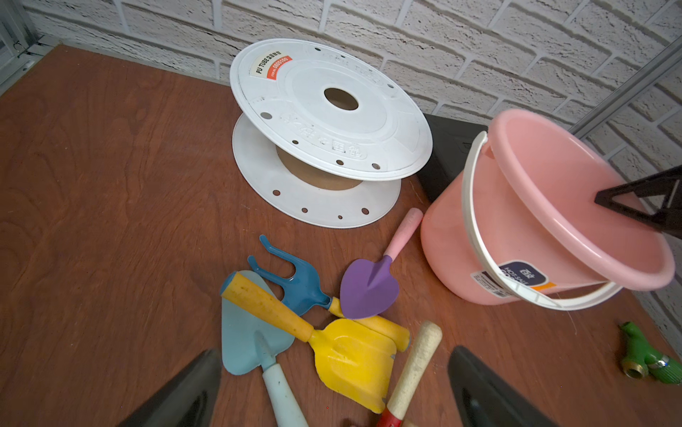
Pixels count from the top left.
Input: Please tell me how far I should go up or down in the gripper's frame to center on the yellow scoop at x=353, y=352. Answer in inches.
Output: 5.9 inches down
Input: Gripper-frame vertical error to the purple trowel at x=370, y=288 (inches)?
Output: 4.8 inches down
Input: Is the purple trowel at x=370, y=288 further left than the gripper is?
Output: no
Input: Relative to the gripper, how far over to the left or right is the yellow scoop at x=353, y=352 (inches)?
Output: 0.8 inches to the right
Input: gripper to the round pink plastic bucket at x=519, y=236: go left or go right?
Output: right
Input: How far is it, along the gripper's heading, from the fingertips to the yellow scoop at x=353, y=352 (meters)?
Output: 0.111 meters
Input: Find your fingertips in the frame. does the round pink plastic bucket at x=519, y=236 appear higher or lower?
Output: higher
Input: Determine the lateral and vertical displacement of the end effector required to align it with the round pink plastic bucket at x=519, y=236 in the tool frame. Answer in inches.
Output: 7.1 inches to the right / 1.2 inches down
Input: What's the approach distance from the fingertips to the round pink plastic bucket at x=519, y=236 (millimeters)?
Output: 139 millimeters
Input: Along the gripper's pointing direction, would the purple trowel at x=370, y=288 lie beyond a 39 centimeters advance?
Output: no
